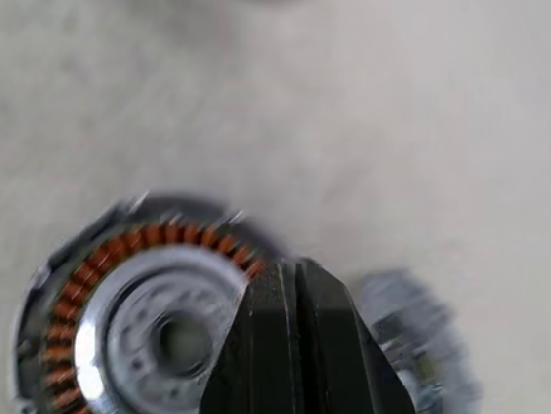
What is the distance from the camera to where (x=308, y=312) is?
0.080m

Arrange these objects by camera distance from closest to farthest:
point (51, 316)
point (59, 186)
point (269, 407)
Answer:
point (269, 407) → point (51, 316) → point (59, 186)

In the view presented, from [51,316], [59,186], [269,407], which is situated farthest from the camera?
[59,186]

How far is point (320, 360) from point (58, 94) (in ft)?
0.481

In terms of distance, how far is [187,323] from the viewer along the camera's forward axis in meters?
0.146

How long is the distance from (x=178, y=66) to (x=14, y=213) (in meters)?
0.092

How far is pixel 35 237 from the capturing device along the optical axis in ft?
0.497

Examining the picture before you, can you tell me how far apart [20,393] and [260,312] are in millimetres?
84

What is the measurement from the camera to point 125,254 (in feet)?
0.470

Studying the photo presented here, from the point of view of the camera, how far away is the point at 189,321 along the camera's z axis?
0.147 meters

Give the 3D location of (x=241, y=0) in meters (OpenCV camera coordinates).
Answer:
(-0.016, -0.099, 0.237)

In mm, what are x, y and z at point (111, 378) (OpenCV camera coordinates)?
(-44, 46, 131)

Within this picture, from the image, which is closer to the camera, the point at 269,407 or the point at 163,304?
the point at 269,407

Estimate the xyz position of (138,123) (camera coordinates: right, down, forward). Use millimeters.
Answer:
(-52, -32, 185)

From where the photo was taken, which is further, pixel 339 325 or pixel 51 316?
pixel 51 316

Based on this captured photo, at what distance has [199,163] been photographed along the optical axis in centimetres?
19.3

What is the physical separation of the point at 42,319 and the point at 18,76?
0.298ft

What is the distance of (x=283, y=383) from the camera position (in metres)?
0.068

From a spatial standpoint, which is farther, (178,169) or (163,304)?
(178,169)

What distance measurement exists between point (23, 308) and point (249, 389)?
0.301 feet

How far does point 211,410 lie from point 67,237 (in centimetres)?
10.8

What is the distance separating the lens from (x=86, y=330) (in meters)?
0.131

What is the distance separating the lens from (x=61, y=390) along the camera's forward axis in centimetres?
12.4
